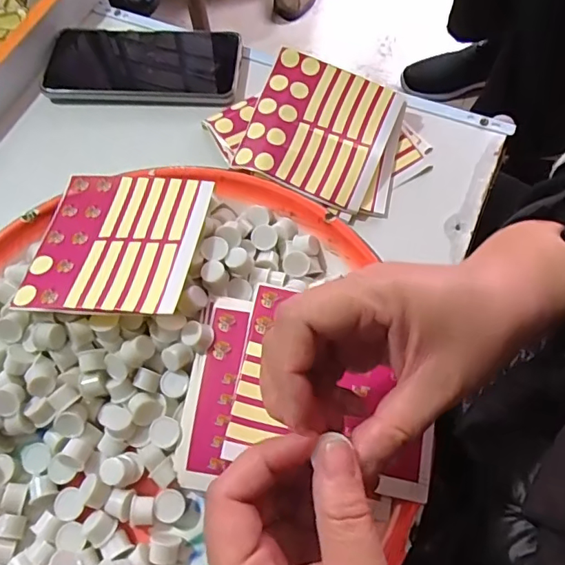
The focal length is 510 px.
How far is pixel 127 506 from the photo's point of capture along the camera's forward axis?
0.937ft

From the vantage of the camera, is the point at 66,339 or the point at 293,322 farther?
the point at 66,339

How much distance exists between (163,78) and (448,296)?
332 millimetres

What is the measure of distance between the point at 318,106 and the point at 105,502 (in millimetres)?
305

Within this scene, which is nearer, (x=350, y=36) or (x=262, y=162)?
(x=262, y=162)

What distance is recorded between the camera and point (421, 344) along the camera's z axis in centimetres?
19.8

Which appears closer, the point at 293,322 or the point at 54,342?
the point at 293,322

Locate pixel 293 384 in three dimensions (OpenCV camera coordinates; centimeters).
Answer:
(0.4, 3.8, 18.9)

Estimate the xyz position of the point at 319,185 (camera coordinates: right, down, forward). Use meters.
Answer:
(0.027, -0.070, 0.365)

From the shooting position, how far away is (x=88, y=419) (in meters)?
0.304

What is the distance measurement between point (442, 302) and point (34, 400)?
0.782 ft

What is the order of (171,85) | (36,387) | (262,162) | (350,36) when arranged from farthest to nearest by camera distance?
(350,36), (171,85), (262,162), (36,387)

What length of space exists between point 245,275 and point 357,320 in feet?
0.466

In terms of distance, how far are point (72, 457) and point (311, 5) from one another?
1123 millimetres

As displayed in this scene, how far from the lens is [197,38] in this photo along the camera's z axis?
441mm

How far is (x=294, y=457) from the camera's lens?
0.634ft

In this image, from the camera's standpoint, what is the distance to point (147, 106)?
43.2 cm

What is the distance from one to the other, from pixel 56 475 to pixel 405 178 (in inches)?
12.23

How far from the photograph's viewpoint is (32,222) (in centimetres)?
34.8

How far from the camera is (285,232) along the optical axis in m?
0.342

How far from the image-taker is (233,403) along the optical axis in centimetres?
28.8

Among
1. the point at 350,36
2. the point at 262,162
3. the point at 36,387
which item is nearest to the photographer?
the point at 36,387

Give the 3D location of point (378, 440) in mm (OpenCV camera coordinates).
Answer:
(37, 61, 196)
